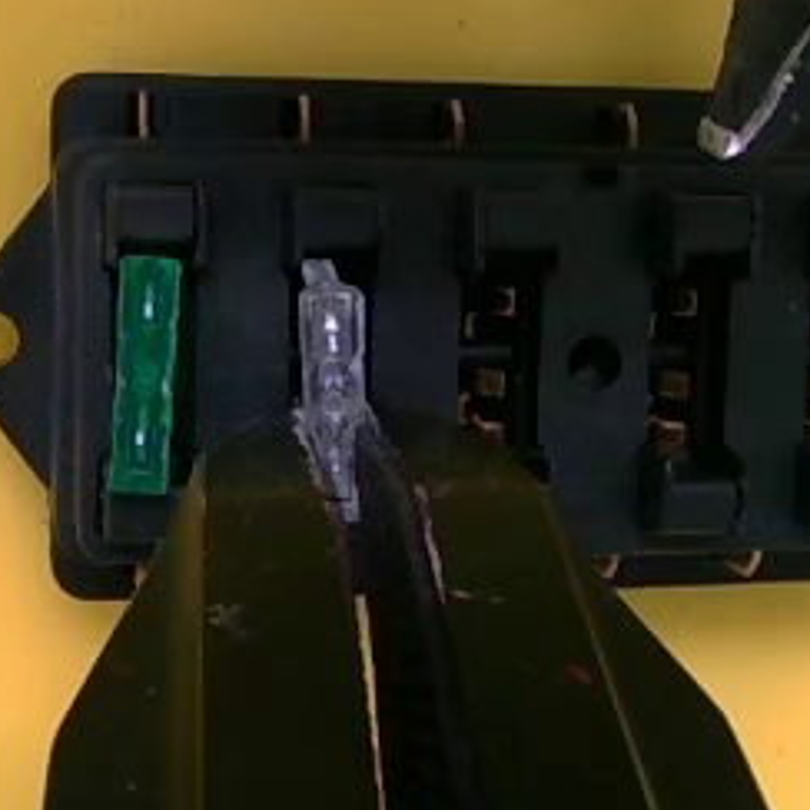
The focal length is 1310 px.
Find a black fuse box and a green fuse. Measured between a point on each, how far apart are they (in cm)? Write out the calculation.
Black fuse box: at (718, 257), depth ≈ 11.2 cm
Green fuse: at (147, 370), depth ≈ 10.4 cm
Gap across the image ≈ 5.0 cm
Depth gap = 11.2 - 10.4 = 0.8 cm
Distance = sqrt(gap across the image^2 + depth gap^2) = sqrt(5.0^2 + 0.8^2) = 5.1 cm
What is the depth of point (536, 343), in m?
0.112
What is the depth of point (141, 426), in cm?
10.4
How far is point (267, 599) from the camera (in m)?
0.069
